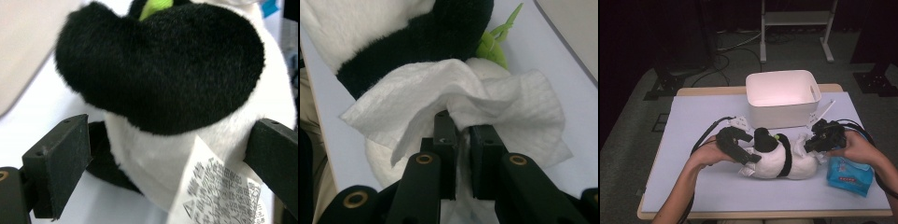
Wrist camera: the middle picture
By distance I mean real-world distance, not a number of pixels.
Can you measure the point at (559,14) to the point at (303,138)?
409 mm.
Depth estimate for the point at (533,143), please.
99 mm.
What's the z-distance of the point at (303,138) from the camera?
328 mm.
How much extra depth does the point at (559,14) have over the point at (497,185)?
151 mm.
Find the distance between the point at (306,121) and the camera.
346 mm.
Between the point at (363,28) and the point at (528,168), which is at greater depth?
The point at (363,28).
